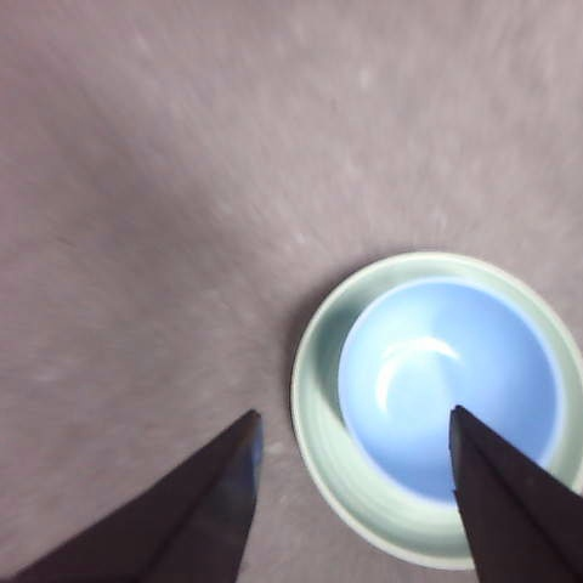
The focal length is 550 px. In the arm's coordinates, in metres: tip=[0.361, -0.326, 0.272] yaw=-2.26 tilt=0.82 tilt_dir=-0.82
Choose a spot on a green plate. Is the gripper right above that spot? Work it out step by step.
Green plate: at (419, 531)
Spot straight below the gripper: (306, 515)
Gap right in the image ≈ 0.069 m
Gap up in the image ≈ -0.009 m
Image right, in the arm's axes = (cos(yaw), sin(yaw)) = (cos(-2.26), sin(-2.26)) = (-0.636, -0.772)
Image up, in the arm's axes = (-sin(yaw), cos(yaw)) = (0.772, -0.636)
Move = gap right × image right + gap up × image up = 0.069 × (-0.636, -0.772) + (-0.009) × (0.772, -0.636) = (-0.051, -0.048) m
Target = tip + move = (0.361, -0.326) + (-0.051, -0.048) = (0.310, -0.374) m
Distance to move = √((-0.051)² + (-0.048)²) = 0.070 m
Lined up (within 0.02 m)? 0.070 ≥ 0.02, so no
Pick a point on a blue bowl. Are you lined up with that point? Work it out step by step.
Blue bowl: at (439, 345)
Spot straight below the gripper: (306, 515)
Gap right in the image ≈ 0.090 m
Gap up in the image ≈ 0.112 m
Image right, in the arm's axes = (cos(yaw), sin(yaw)) = (cos(-2.26), sin(-2.26)) = (-0.636, -0.772)
Image up, in the arm's axes = (-sin(yaw), cos(yaw)) = (0.772, -0.636)
Move = gap right × image right + gap up × image up = 0.090 × (-0.636, -0.772) + 0.112 × (0.772, -0.636) = (0.029, -0.141) m
Target = tip + move = (0.361, -0.326) + (0.029, -0.141) = (0.390, -0.467) m
Distance to move = √(0.029² + (-0.141)²) = 0.144 m
Lined up (within 0.02 m)? 0.144 ≥ 0.02, so no
